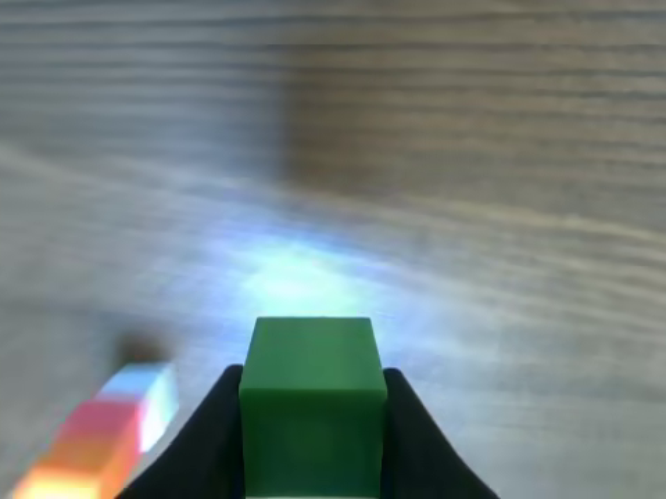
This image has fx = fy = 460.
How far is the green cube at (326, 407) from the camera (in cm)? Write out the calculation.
Physical span ≈ 2.6 cm
Edges: (240, 407), (383, 407)
Span in pixels = 383 - 240 = 143 px
Distance from the camera = focal length × physical span / span in pixels = 460 × 2.6 / 143 = 8.4 cm
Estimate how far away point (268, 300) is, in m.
0.213
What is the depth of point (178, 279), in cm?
21.4
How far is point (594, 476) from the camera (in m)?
0.226
